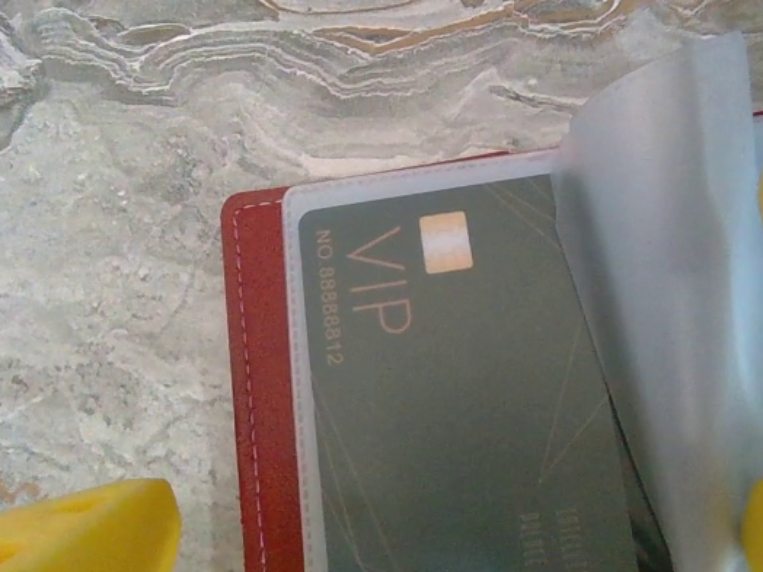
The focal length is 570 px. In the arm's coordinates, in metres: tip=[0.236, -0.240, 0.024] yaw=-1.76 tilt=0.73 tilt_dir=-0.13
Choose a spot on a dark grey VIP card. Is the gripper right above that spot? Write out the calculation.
Dark grey VIP card: at (471, 460)
Spot straight below the gripper: (459, 512)
Gap right in the picture ≈ 0.001 m
Gap up in the picture ≈ 0.008 m
Picture right, in the arm's axes = (cos(yaw), sin(yaw)) = (cos(-1.76), sin(-1.76)) = (-0.188, -0.982)
Picture up, in the arm's axes = (-sin(yaw), cos(yaw)) = (0.982, -0.188)
Move = gap right × picture right + gap up × picture up = 0.001 × (-0.188, -0.982) + 0.008 × (0.982, -0.188) = (0.008, -0.002) m
Goal = tip + move = (0.236, -0.240) + (0.008, -0.002) = (0.244, -0.242) m
Length of the move = √(0.008² + (-0.002)²) = 0.008 m
Lined up (within 0.02 m)? 0.008 < 0.02, so yes
